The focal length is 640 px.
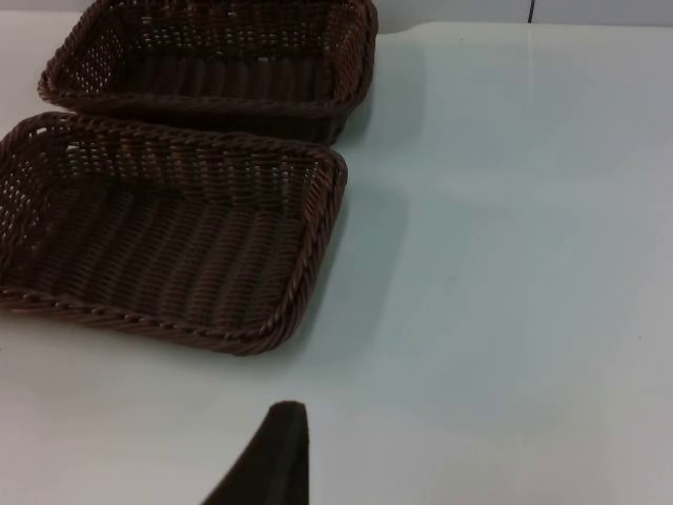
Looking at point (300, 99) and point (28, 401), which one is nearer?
point (28, 401)

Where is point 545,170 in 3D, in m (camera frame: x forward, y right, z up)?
(0.558, 0.182, 0.086)

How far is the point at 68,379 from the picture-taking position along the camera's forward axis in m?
0.454

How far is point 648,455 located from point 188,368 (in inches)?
11.87

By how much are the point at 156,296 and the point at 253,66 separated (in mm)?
297

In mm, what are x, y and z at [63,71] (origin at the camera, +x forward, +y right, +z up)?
(590, -248, 182)

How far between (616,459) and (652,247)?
0.600 feet

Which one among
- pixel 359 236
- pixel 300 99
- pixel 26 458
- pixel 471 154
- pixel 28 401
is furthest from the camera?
pixel 300 99

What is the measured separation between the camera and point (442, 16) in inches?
28.34

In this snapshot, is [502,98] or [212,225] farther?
[502,98]

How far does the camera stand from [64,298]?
1.390 ft

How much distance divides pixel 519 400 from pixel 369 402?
0.320 feet

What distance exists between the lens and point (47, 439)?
425 mm

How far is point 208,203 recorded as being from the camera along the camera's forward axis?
21.30 inches

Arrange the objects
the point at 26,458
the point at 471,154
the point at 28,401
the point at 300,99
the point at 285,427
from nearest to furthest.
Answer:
the point at 285,427 → the point at 26,458 → the point at 28,401 → the point at 471,154 → the point at 300,99

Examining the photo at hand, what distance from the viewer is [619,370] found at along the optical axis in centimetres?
42.9

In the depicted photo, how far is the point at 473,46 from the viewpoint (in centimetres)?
68.8

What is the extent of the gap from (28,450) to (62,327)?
97 millimetres

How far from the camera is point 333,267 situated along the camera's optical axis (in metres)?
0.503

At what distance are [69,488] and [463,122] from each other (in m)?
0.447

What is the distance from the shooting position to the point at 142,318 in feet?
1.347

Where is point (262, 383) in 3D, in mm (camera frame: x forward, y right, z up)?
(441, -50, -78)
